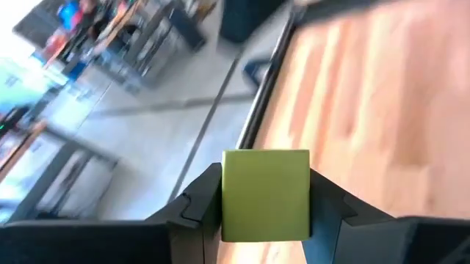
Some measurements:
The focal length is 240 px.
How wide should I open the fingers to get around the block, in centimeters?

2.9

What's the depth to the block, in centimeters?

7.7

